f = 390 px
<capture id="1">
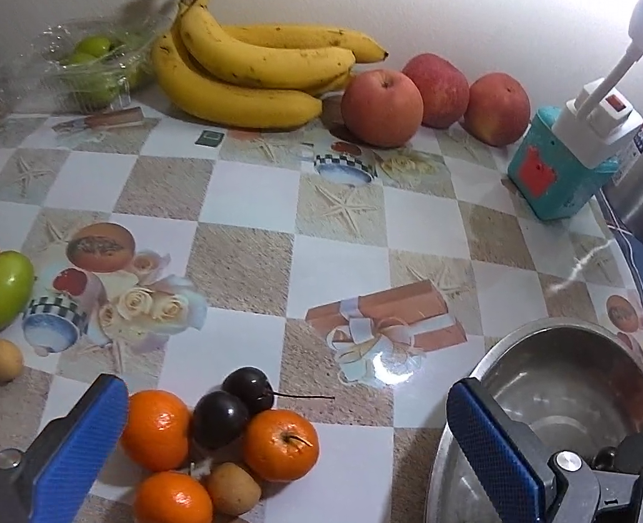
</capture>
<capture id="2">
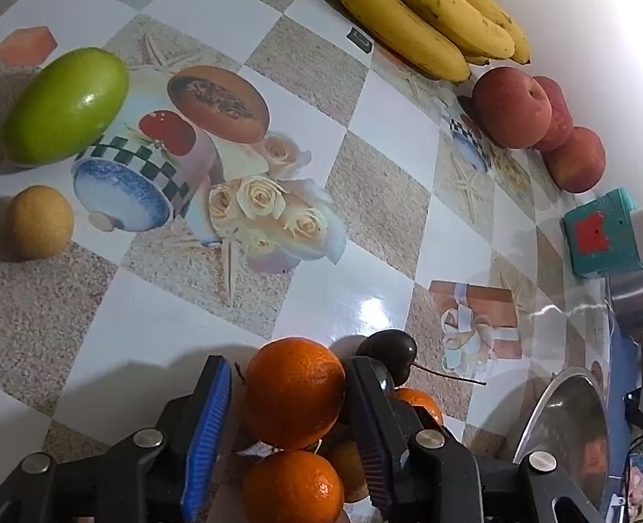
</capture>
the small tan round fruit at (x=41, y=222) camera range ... 10 centimeters
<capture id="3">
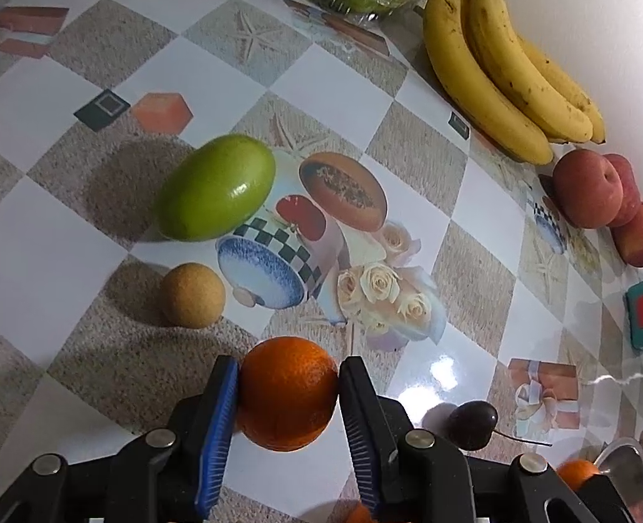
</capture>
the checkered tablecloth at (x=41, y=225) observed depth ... 13 centimeters
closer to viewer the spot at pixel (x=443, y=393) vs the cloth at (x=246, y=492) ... the cloth at (x=246, y=492)
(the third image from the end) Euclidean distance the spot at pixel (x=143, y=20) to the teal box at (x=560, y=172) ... 46 centimeters
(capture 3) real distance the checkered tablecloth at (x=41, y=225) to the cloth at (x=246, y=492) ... 14 centimeters
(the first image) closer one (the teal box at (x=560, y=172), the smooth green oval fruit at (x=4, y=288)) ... the smooth green oval fruit
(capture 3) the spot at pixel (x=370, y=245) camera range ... 20 centimeters
